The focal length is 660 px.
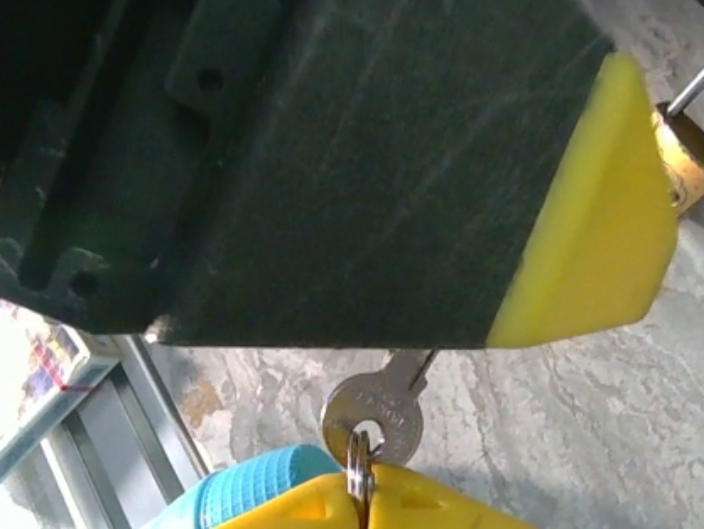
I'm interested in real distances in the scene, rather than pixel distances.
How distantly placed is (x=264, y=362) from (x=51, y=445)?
0.358ft

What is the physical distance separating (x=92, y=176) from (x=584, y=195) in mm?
55

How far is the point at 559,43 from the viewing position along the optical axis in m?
0.07

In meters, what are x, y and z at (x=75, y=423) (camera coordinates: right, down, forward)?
(-0.119, 0.068, 0.283)

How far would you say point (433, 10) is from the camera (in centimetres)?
6.5

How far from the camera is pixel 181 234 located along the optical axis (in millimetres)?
75

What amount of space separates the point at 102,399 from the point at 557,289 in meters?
0.25

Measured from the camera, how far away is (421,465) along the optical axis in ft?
0.74

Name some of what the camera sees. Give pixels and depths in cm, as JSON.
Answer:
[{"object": "padlock", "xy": [698, 174], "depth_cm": 18.4}, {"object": "key", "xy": [382, 413], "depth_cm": 10.1}]

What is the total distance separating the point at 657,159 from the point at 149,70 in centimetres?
6.1

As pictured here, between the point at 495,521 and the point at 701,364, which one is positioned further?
the point at 701,364

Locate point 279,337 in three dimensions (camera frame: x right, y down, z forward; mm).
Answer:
(-8, 8, 70)

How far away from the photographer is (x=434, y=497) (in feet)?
0.27

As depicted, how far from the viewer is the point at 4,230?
75 millimetres

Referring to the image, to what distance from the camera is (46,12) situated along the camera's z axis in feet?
0.20

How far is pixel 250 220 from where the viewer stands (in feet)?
0.22

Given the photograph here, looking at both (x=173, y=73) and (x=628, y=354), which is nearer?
(x=173, y=73)

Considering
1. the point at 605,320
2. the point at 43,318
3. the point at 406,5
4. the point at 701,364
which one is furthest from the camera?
the point at 43,318
